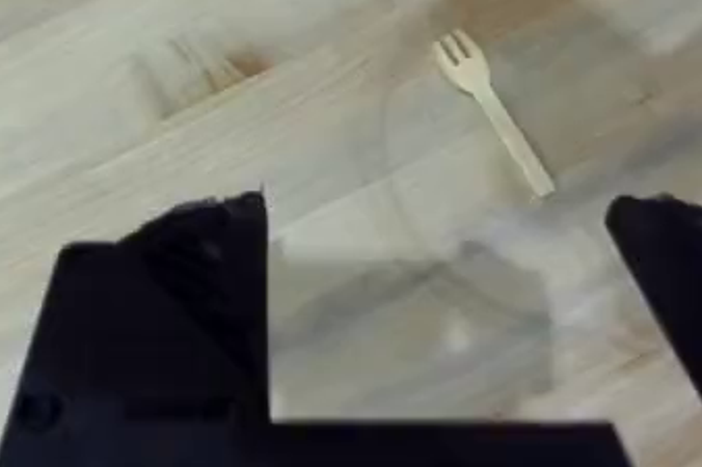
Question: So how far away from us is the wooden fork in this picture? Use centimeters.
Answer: 46.5

